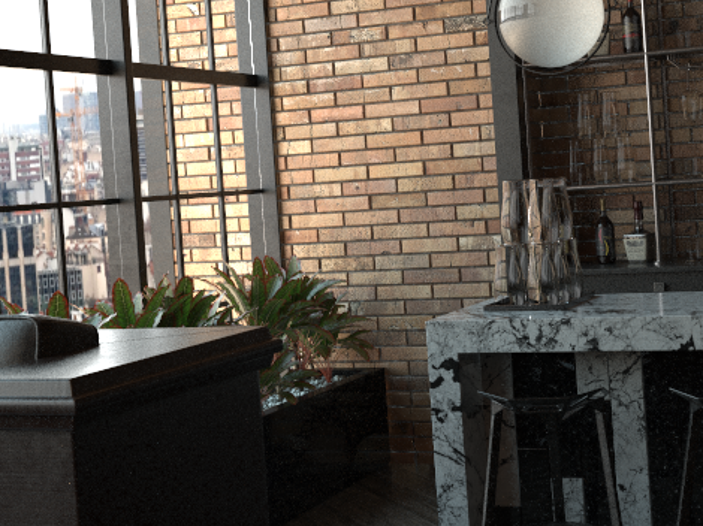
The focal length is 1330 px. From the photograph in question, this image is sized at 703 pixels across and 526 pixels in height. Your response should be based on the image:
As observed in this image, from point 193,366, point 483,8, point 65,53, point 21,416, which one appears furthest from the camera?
point 483,8

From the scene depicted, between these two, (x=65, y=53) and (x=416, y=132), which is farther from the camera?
(x=416, y=132)

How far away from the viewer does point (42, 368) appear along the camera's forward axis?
1.56 m

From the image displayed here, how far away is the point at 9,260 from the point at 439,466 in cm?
173

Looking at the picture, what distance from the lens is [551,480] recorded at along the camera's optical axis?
4.23m

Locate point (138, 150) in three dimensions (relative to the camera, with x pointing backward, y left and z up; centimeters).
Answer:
(-538, 86, 46)

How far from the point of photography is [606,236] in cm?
598

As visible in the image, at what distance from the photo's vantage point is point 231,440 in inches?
70.5

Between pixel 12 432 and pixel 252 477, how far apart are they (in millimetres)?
422

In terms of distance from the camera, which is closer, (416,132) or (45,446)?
(45,446)

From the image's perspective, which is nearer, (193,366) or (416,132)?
(193,366)

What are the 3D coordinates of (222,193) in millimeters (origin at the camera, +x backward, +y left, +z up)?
(-6123, 594, 322)

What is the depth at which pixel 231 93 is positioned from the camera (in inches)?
246

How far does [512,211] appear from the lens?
431cm

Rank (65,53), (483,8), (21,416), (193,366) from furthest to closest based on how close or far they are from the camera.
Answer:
(483,8) → (65,53) → (193,366) → (21,416)

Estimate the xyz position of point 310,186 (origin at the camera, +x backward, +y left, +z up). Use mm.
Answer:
(-6420, 198, 374)

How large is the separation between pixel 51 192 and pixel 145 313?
28.7 inches

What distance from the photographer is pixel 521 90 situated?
6.00 meters

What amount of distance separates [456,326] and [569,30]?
0.99 meters

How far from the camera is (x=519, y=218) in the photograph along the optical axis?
4.31 meters

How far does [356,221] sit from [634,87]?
4.78 feet

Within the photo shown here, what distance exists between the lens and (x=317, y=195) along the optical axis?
6407 millimetres

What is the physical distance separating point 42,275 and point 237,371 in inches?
130
